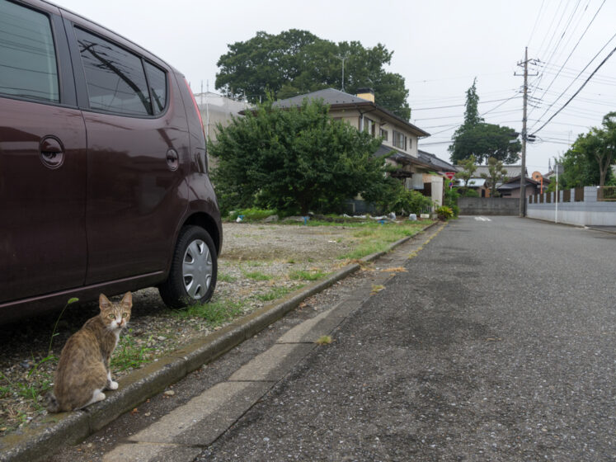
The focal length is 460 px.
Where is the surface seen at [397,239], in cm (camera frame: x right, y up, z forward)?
(215, -21, 1092)

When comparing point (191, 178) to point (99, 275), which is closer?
point (99, 275)

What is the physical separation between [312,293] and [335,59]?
4014 centimetres

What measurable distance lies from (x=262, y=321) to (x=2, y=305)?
6.15 ft

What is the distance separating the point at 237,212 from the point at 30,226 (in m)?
17.6

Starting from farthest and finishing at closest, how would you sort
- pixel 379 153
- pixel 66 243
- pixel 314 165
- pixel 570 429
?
pixel 379 153
pixel 314 165
pixel 66 243
pixel 570 429

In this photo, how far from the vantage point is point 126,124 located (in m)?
2.92

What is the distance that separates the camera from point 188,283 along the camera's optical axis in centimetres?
363

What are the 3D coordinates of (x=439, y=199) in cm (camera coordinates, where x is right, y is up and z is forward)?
(948, 228, 3267)

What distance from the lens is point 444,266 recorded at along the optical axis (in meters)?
7.16

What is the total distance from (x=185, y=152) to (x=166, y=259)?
2.72 ft

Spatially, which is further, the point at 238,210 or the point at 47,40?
the point at 238,210

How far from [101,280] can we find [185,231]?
0.92 metres

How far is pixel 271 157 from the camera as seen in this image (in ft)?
56.6

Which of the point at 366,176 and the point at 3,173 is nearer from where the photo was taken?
the point at 3,173

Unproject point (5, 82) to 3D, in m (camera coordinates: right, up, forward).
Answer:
(-1.46, 0.71, 2.25)

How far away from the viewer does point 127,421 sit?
7.04ft

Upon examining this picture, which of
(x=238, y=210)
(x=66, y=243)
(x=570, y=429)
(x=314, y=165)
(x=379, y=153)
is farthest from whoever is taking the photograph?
(x=379, y=153)

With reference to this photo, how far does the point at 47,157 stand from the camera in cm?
234

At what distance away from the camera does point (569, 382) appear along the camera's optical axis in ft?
8.37

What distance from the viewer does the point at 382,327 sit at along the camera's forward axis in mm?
3716

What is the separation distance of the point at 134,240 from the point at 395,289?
329cm

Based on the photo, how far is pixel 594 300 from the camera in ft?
15.2
